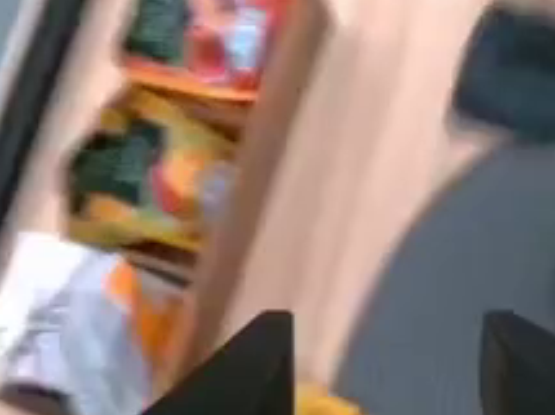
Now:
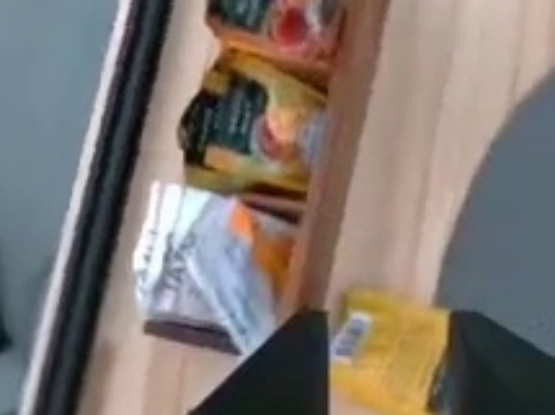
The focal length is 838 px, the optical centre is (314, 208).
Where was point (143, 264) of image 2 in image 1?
[1, 322]
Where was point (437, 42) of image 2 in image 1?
[370, 98]
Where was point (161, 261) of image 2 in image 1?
[23, 321]
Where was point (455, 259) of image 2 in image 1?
[361, 344]
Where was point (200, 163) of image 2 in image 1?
[83, 212]
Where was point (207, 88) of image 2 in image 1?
[103, 129]
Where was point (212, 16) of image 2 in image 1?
[120, 44]
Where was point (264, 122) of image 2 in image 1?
[161, 172]
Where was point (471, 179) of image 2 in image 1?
[387, 258]
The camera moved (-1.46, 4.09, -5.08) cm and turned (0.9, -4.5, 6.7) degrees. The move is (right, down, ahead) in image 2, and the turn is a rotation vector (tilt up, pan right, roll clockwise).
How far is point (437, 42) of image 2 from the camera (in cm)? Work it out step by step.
Same point in image 1: (370, 98)
Lens distortion: small
Without the rotation = (370, 98) rotated by (-0.9, 4.5, -6.7) degrees = (424, 101)
Shift in y = 101 − 42 = 59 px
Pixels from centre = 101 − 208 = -107 px
Depth = (focal length × move down − pixels from centre × move ahead) / shift = (838 × 4.09 − (-107) × (-5.08)) / 59 = (3427.42 − 543.56) / 59 = 2883.86 / 59 = 48.9 cm
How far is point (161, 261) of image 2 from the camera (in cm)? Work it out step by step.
Same point in image 1: (23, 321)
Lens distortion: small
Without the rotation = (23, 321) rotated by (-0.9, 4.5, -6.7) degrees = (110, 360)
Shift in y = 360 − 261 = 99 px
Pixels from centre = 360 − 208 = 152 px
Depth = (focal length × move down − pixels from centre × move ahead) / shift = (838 × 4.09 − 152 × (-5.08)) / 99 = (3427.42 − (-772.16)) / 99 = 4199.58 / 99 = 42.4 cm
